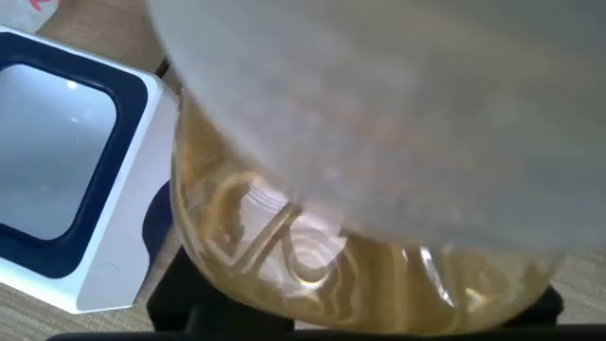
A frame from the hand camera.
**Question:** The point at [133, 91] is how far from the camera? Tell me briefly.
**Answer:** Estimated at 14.6 centimeters.

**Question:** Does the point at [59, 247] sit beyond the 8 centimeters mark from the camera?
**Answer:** Yes

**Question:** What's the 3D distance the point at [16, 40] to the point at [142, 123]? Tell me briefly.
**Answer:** Best guess: 6.9 centimeters.

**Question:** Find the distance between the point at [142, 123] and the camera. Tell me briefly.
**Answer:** Estimated at 14.6 centimeters.

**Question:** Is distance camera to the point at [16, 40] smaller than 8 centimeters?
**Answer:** No

